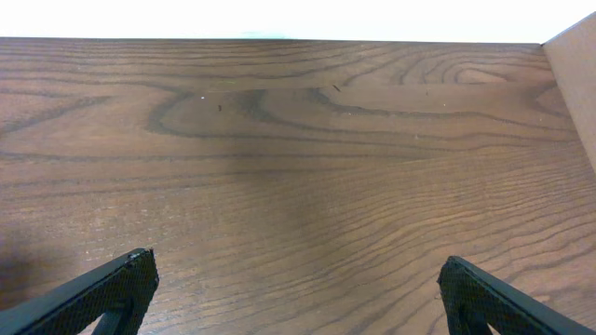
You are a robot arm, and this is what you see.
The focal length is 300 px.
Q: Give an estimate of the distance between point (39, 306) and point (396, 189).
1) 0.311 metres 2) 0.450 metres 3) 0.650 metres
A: 1)
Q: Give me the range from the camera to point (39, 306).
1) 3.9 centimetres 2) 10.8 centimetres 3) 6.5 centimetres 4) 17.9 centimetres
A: 3)
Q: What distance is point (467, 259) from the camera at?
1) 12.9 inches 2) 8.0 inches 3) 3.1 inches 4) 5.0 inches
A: 1)
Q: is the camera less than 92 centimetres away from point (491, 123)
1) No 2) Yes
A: 2)
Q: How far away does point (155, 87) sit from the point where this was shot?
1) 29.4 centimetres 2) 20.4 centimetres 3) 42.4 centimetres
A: 1)
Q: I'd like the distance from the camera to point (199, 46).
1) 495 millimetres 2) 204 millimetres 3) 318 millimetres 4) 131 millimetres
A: 3)
